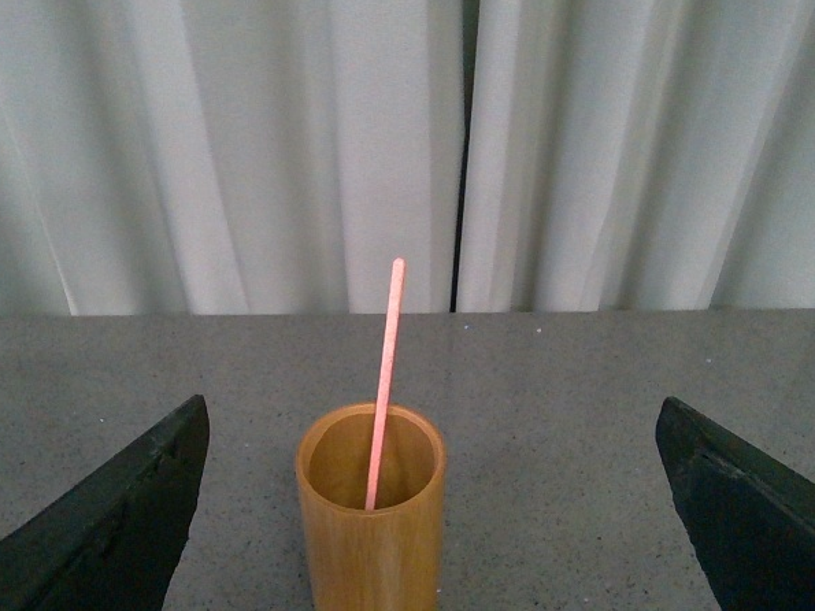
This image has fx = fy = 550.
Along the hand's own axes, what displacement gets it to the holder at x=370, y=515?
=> Left 0.5 inches; down 6.2 inches; forward 3.8 inches
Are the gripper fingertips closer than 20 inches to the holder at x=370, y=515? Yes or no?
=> Yes
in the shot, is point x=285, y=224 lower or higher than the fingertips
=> Higher
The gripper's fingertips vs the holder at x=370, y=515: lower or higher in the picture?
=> Higher
